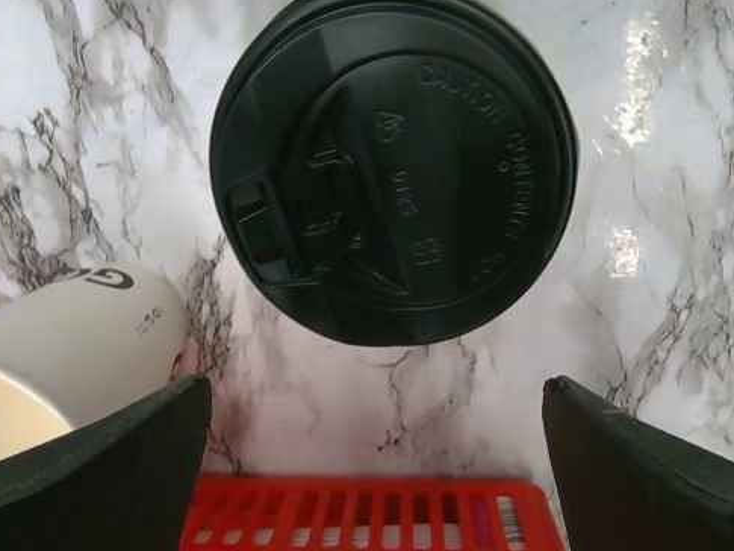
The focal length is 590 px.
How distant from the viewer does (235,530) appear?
0.288 metres

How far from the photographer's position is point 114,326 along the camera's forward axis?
24.1cm

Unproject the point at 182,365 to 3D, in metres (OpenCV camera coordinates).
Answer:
(-0.096, 0.047, 0.312)

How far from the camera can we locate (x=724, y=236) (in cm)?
24.9

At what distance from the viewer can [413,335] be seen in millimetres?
153

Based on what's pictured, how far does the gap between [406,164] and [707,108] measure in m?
0.164

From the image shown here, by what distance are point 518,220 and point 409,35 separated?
0.156 ft

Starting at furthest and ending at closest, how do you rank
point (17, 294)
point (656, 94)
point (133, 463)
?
point (17, 294) → point (656, 94) → point (133, 463)

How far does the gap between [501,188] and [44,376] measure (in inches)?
6.16

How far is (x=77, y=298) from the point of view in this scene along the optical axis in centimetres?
24.4

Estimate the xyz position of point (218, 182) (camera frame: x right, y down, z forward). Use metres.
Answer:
(-0.034, -0.021, 0.140)

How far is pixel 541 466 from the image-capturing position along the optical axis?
310mm

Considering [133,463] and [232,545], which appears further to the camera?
[232,545]

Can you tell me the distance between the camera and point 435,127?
13.1cm

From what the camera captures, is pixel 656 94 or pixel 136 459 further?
pixel 656 94

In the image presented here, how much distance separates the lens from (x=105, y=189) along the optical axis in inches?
10.94

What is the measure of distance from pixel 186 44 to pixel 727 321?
10.46 inches

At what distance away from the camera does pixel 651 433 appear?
0.098m

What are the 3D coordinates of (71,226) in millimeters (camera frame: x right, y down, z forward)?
(-138, -23, 287)

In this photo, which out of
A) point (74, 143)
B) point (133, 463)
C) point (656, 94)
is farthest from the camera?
point (74, 143)

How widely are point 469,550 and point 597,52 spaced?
0.216 m

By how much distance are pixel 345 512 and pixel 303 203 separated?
0.200 meters

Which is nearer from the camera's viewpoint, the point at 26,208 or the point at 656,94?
the point at 656,94
